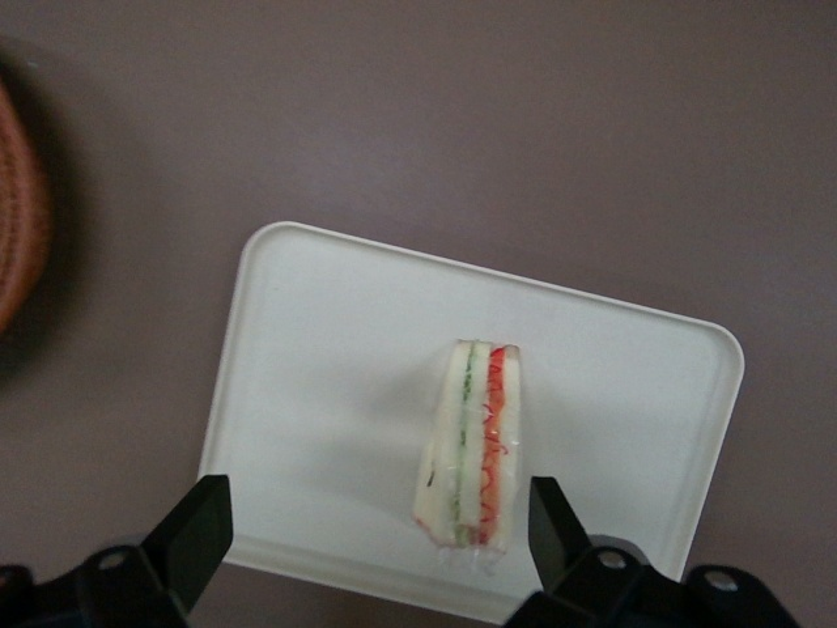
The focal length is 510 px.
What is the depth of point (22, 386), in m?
0.385
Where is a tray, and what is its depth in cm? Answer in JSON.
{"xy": [328, 393], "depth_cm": 38.2}
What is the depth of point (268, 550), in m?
0.395
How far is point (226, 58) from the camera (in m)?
0.363
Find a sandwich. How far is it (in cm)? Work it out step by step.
Location: (472, 458)
Edge pixels: (457, 547), (489, 342)
Size in the image = √((489 - 457)² + (547 - 342)²) = 207 px
Actual size ≈ 14.2 cm
Depth = focal length · actual size / size in the image = 510 · 14.2 / 207 = 35.0 cm
